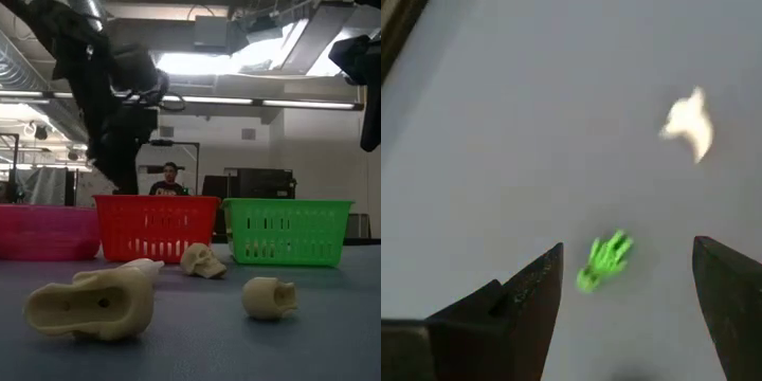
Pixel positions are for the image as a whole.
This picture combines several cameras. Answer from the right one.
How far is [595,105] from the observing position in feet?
0.642

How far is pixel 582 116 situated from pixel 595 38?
0.154 ft

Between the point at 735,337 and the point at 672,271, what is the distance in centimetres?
10.6

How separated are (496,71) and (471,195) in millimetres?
75

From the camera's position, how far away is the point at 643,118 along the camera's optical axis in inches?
7.51

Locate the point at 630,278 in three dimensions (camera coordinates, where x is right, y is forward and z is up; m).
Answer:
(0.032, 0.182, -0.047)

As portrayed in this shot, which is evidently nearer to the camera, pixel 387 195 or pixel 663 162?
pixel 663 162

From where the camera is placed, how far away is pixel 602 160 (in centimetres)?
19.2

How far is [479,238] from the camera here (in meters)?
0.198

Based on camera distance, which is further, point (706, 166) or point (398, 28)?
point (398, 28)

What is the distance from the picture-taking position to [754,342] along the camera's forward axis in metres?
0.069

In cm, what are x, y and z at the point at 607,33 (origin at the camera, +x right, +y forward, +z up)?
(2.1, 19.9, 9.2)

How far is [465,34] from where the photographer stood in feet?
0.698

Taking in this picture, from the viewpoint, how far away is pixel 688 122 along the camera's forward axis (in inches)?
7.03

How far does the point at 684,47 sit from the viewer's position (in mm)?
192

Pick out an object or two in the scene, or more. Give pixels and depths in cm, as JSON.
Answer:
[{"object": "green trinket", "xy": [604, 260], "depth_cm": 17.5}]

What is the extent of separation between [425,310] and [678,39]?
0.693ft
